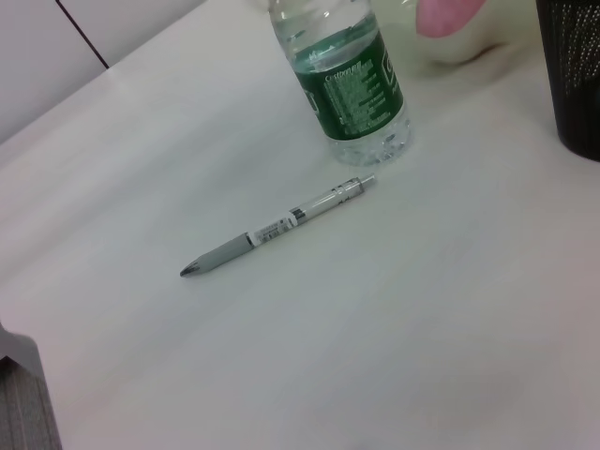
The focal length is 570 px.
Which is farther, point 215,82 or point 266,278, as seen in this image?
point 215,82

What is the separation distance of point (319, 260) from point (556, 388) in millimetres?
156

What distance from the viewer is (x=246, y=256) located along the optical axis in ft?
1.27

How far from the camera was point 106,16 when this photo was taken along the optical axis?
783 mm

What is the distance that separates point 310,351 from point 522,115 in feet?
0.67

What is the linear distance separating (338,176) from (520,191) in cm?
12.8

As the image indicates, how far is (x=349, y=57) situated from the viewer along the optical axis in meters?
0.34

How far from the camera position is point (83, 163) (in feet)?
1.97

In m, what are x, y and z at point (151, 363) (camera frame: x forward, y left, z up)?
(0.352, 0.096, -0.084)

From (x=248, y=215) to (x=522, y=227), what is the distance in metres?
0.19

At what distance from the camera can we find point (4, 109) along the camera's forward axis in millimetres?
762

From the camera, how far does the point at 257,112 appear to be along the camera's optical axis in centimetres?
52.4

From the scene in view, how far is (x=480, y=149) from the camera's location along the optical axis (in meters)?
0.36

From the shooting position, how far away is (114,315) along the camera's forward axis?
1.315 ft

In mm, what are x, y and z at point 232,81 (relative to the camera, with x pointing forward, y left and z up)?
(595, 78, 152)

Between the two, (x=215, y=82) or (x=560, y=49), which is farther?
(x=215, y=82)

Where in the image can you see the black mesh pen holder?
[572,84]

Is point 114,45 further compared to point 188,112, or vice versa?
point 114,45
